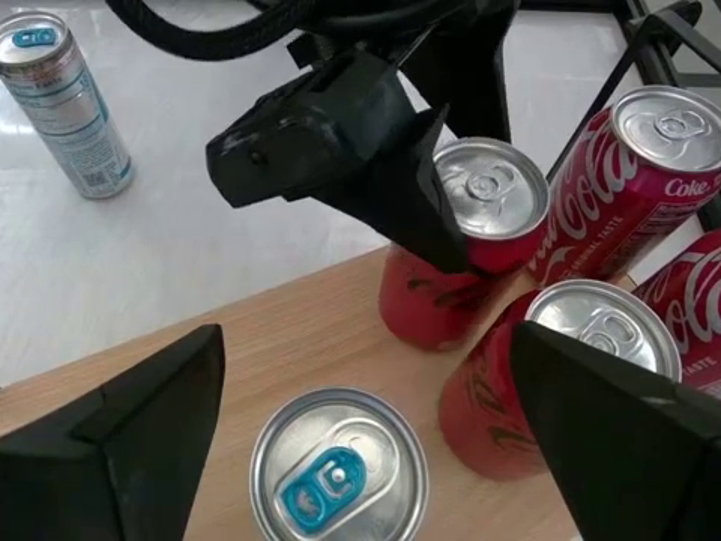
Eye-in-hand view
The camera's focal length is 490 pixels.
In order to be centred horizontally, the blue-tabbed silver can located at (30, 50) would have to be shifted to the right.
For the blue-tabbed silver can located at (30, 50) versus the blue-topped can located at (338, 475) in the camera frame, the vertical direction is up.
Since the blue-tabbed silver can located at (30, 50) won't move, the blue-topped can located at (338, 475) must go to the left in the image to meet it.
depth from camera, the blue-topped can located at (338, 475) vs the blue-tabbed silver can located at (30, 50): closer
